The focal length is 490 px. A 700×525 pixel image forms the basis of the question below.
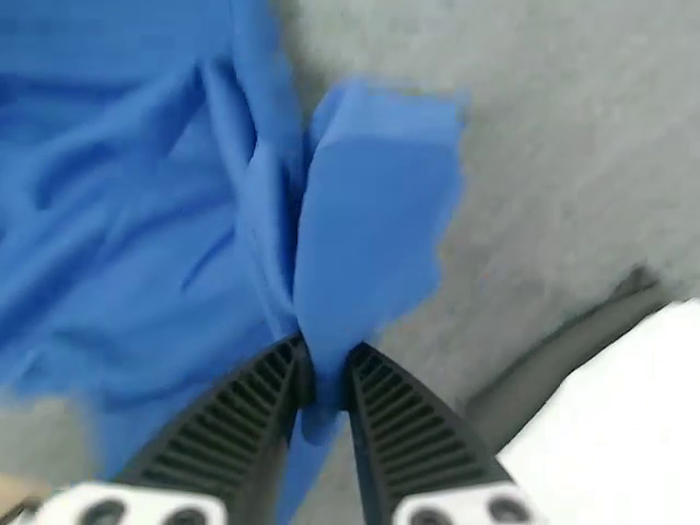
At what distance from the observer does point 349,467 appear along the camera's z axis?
0.290m

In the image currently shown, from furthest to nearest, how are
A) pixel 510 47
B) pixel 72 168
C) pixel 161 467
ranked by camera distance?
pixel 510 47 > pixel 72 168 > pixel 161 467

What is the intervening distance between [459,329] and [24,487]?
0.815ft

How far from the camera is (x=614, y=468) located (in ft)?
0.956

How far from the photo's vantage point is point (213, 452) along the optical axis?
0.284 feet

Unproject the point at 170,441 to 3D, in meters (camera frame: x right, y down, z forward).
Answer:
(-0.034, 0.032, 0.089)

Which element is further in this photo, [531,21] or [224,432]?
[531,21]

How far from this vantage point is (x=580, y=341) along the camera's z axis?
0.303 metres

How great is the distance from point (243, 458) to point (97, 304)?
0.632 ft

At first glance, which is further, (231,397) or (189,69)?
(189,69)

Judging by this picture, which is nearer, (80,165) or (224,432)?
(224,432)

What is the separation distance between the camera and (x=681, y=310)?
0.293 m

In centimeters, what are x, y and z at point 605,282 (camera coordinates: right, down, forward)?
(16.1, 1.3, 32.6)

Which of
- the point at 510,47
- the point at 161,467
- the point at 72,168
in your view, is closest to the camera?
the point at 161,467

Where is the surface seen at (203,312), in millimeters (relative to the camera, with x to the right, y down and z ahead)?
(-80, 25, 251)

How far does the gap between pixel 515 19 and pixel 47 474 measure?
14.21 inches

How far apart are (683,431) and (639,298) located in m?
0.085

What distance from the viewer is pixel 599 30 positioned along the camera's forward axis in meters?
0.314

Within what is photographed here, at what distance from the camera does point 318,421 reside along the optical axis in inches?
5.34

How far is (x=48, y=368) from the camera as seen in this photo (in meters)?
0.242

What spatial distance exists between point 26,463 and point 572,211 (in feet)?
1.110

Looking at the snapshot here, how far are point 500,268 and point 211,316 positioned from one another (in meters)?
0.173

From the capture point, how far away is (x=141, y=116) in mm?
239
